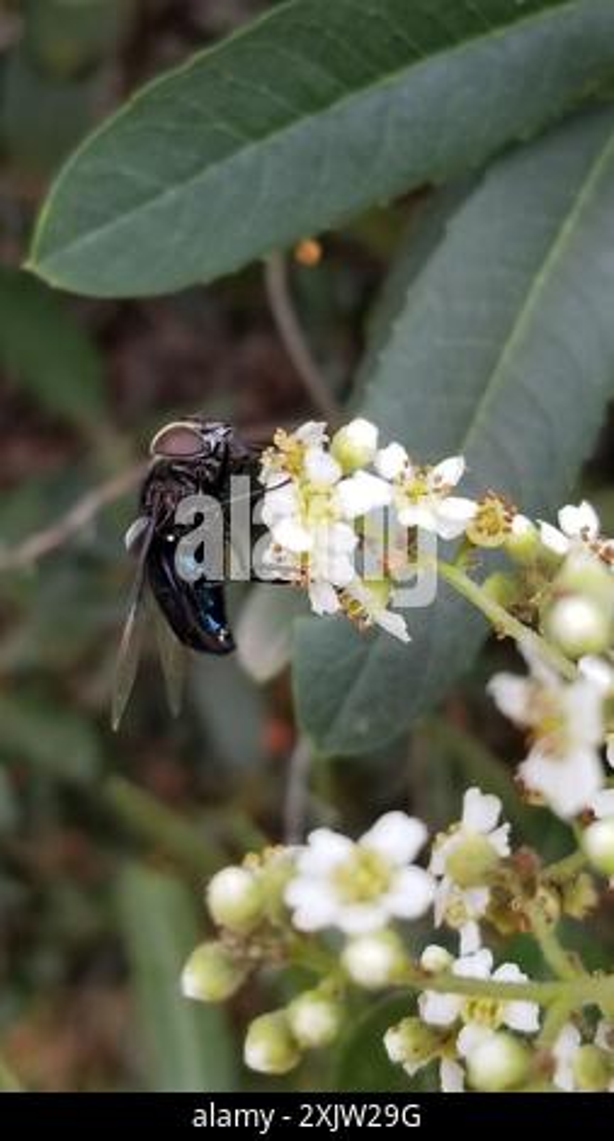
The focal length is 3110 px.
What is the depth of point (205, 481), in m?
0.22
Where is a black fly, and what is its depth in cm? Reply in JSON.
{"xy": [158, 552], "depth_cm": 21.7}
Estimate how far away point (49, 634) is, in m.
0.33
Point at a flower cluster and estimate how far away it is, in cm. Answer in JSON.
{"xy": [345, 515], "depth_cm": 19.7}
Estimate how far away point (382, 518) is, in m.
0.20
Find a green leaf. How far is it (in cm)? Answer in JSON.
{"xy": [158, 986], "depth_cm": 30.3}
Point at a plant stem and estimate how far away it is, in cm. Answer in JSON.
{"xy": [506, 620], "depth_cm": 18.9}
